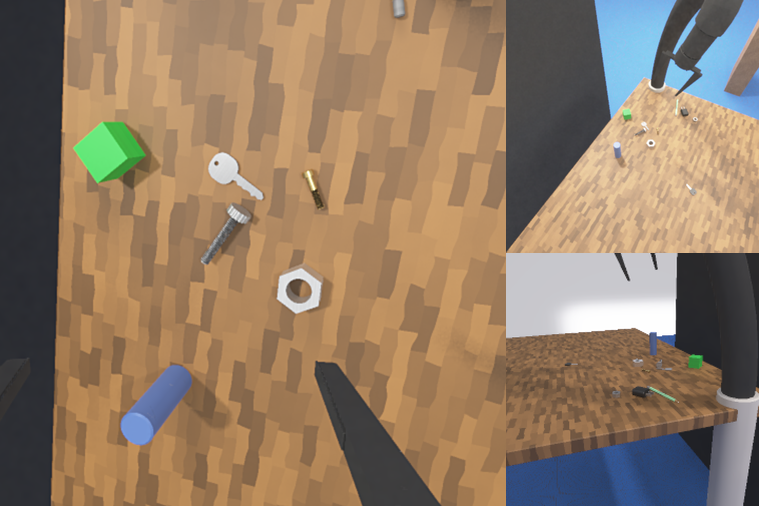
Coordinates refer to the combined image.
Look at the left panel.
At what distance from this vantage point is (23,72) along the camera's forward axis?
0.81 metres

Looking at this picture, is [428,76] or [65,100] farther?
[65,100]

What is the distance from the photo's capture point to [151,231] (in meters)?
0.45

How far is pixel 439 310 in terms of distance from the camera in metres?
0.41

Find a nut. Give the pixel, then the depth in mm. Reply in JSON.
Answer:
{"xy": [290, 297], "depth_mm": 425}

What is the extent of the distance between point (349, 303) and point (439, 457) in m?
0.14

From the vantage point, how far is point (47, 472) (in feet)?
3.65

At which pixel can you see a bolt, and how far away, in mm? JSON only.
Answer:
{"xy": [312, 187], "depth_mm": 404}

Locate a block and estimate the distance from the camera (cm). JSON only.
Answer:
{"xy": [109, 151], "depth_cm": 40.7}

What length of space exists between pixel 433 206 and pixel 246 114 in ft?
0.51

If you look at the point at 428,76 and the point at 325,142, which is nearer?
the point at 428,76

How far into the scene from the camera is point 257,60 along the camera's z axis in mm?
399

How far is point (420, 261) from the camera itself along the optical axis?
1.332 feet

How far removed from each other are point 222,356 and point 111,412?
135 mm

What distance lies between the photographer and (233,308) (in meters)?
0.45

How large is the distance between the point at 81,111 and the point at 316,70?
198 mm

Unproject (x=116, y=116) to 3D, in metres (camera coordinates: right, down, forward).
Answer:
(-0.114, -0.113, 0.436)

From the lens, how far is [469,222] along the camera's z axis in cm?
39.2

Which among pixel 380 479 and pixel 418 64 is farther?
pixel 418 64

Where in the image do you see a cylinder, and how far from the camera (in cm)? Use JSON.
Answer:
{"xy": [155, 405], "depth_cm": 41.2}

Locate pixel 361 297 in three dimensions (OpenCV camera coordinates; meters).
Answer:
(0.084, 0.035, 0.423)

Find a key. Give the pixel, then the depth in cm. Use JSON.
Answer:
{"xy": [230, 173], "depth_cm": 42.0}
